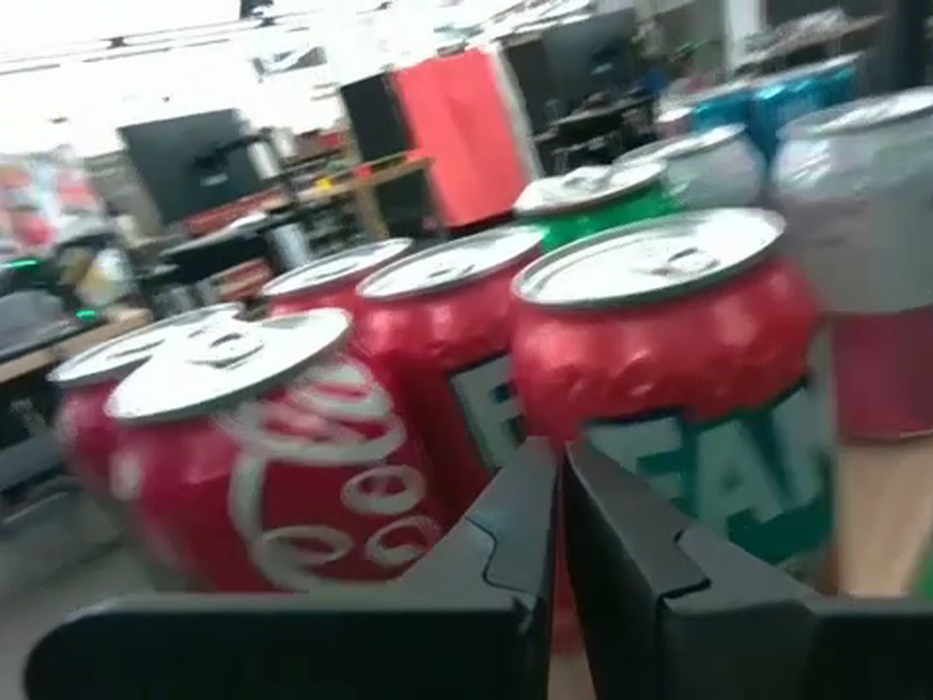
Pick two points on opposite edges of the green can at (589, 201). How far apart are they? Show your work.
True size ≈ 5.2 cm
Opposite edges: (524, 221), (666, 178)
Apparent size = sqrt((666 - 524)^2 + (221 - 178)^2) = 148 px
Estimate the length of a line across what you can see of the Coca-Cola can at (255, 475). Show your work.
True size ≈ 5.6 cm
Opposite edges: (147, 530), (399, 404)
Apparent size = sqrt((399 - 147)^2 + (530 - 404)^2) = 282 px
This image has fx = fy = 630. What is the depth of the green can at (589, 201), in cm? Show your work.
Depth = focal length * true size / apparent size = 630 * 5.2 / 148 = 22.1 cm
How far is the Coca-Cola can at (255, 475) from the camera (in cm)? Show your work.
Depth = focal length * true size / apparent size = 630 * 5.6 / 282 = 12.5 cm
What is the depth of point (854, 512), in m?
0.215
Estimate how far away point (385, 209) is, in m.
4.043
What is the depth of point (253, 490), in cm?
11.8
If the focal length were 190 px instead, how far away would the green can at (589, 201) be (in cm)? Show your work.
Depth = focal length * true size / apparent size = 190 * 5.2 / 148 = 6.7 cm
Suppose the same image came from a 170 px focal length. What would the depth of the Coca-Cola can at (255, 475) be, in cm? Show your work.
Depth = focal length * true size / apparent size = 170 * 5.6 / 282 = 3.4 cm
